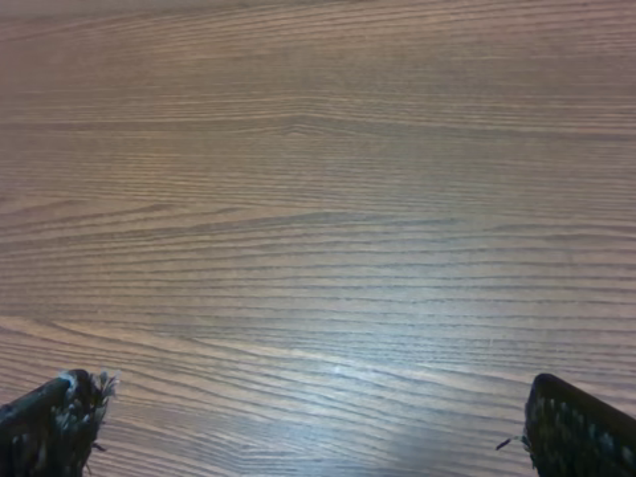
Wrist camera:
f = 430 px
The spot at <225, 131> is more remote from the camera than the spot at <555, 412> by 35 cm.
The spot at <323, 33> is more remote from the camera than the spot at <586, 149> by 10 cm.
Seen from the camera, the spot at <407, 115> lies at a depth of 40 cm.
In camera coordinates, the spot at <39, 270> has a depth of 40 cm.
